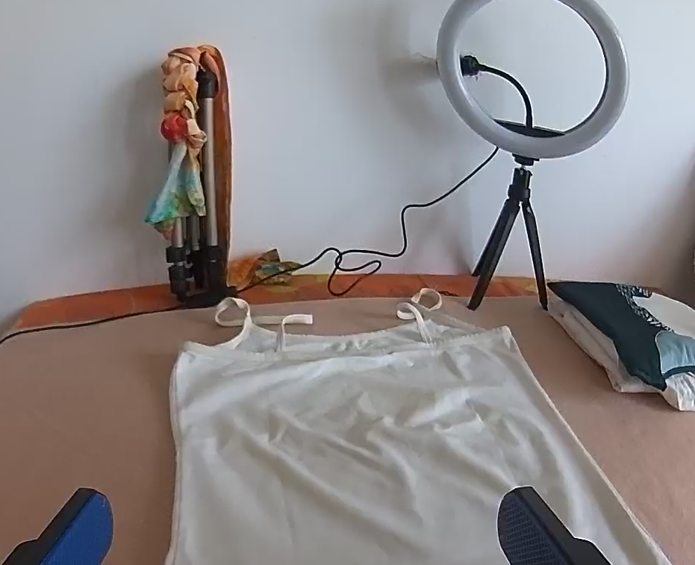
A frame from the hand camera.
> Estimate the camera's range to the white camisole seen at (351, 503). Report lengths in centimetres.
approximately 29.3 cm
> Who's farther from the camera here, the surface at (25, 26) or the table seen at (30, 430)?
the surface at (25, 26)
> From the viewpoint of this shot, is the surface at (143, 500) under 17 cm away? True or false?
false
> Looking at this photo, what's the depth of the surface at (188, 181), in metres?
approximately 0.514 m
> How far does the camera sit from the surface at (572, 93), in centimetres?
approximately 62.3 cm
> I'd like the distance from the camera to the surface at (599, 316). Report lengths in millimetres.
approximately 498 mm
